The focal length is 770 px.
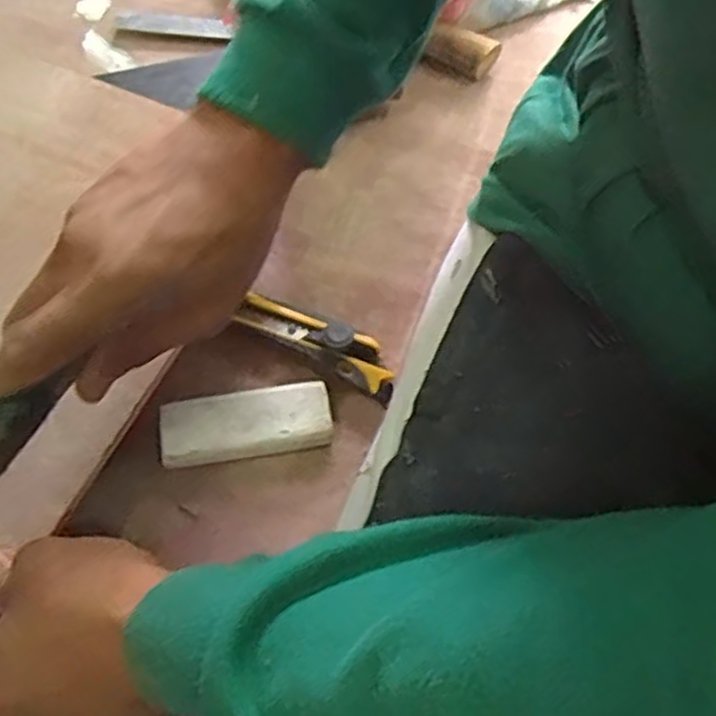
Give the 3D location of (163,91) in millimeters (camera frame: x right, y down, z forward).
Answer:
(-151, -207, 595)

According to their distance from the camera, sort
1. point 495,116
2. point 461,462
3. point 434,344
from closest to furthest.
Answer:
point 461,462 < point 434,344 < point 495,116

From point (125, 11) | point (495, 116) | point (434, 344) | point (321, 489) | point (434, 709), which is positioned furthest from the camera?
point (125, 11)

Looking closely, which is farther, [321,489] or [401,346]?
[401,346]

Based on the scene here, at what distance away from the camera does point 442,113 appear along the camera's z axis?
2.053 ft

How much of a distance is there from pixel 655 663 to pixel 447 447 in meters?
0.151

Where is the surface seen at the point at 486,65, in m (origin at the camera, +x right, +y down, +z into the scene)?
(0.107, -0.243, 0.638)

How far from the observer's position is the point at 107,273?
0.317 m

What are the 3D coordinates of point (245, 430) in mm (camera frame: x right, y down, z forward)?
(-69, 44, 467)

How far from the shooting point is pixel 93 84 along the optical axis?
549 mm

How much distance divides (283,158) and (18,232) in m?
0.215

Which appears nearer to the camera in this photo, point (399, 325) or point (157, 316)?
point (157, 316)

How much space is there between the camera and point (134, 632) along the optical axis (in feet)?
0.864

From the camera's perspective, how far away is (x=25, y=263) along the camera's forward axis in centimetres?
46.9

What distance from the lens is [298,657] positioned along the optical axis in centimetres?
22.4

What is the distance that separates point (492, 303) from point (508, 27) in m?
0.461

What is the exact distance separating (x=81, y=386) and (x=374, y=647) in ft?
0.697

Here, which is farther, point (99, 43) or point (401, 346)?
point (99, 43)

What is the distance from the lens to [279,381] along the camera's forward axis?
0.489m

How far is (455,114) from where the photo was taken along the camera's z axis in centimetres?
62.6

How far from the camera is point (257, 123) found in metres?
0.352

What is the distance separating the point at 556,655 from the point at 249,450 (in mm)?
313

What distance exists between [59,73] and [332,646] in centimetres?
49.0
